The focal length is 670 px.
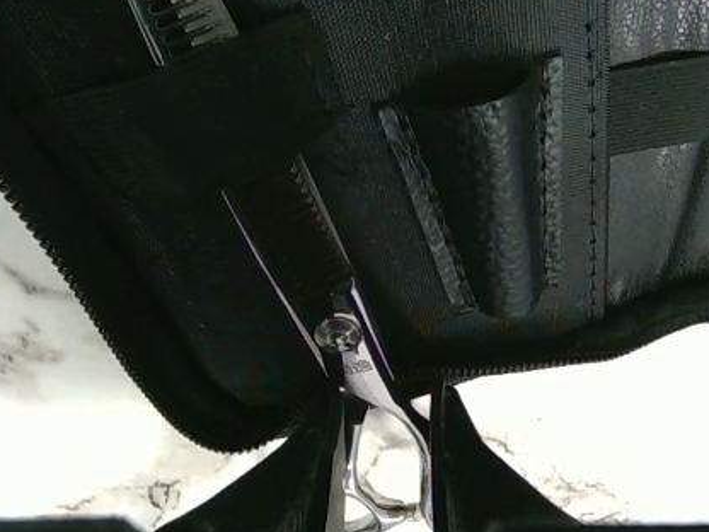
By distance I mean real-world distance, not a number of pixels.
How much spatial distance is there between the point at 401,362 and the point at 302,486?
61 millimetres

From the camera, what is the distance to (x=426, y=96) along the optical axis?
0.345 feet

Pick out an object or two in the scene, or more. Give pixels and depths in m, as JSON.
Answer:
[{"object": "pouch pocket", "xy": [198, 120], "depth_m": 0.098}]

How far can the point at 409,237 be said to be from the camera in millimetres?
123

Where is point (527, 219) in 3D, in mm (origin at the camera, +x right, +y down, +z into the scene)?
(32, -9, 122)

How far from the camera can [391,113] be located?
0.346 ft

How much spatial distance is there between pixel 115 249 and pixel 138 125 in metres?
0.025

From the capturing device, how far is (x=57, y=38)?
0.299 ft

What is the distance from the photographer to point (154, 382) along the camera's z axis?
12.9 centimetres

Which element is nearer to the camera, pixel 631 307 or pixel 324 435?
pixel 324 435

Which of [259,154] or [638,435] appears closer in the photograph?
[259,154]

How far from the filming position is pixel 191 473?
0.172m

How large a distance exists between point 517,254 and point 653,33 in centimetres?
4.5

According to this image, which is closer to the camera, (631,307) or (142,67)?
(142,67)

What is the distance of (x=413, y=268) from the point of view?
128 millimetres

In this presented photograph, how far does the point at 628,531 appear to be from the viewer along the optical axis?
32 millimetres

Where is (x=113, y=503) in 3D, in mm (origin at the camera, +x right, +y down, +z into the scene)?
(-61, 61, 173)

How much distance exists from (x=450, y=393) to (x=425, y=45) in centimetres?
6.9
